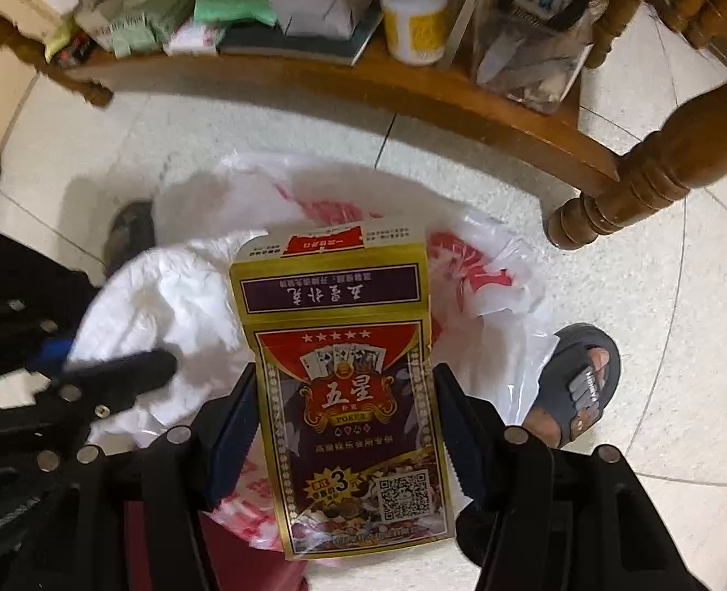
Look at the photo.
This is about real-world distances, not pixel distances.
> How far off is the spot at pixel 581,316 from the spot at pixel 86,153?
That's roughly 949 mm.
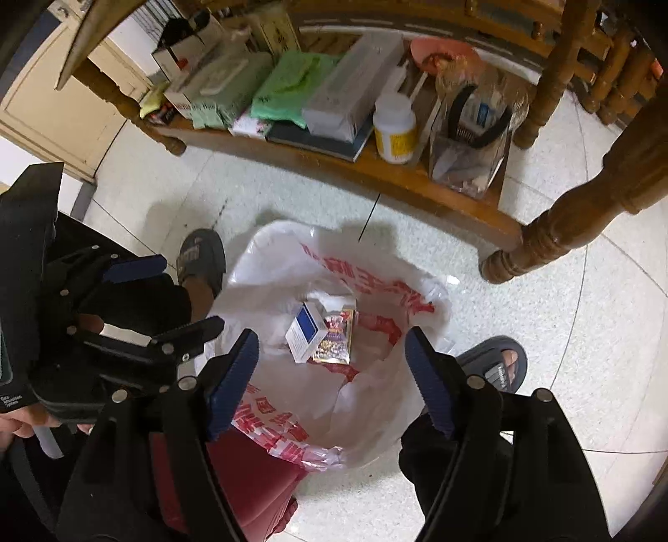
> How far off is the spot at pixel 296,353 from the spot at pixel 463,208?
That's roughly 322 mm.
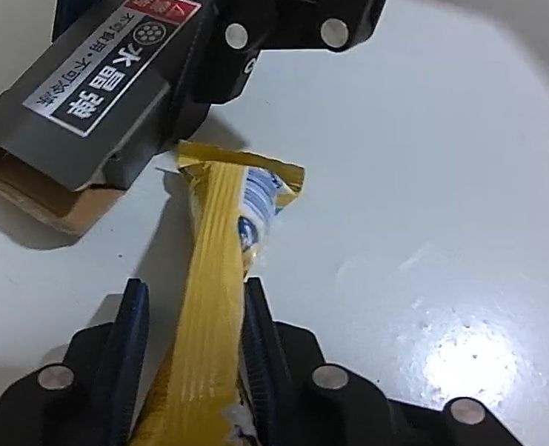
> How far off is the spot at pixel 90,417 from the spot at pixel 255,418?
That's roughly 30 mm.
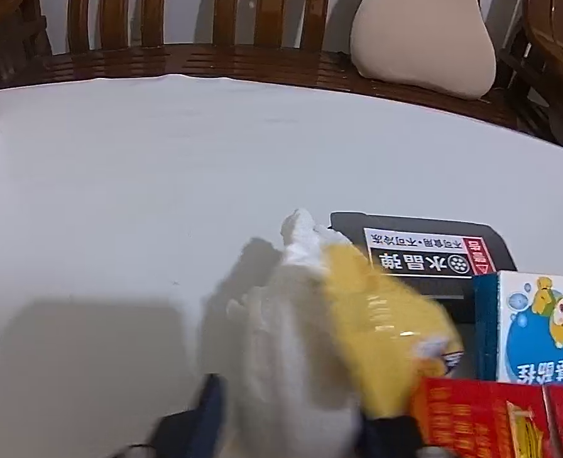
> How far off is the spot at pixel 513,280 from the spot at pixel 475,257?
That's roughly 34 mm.
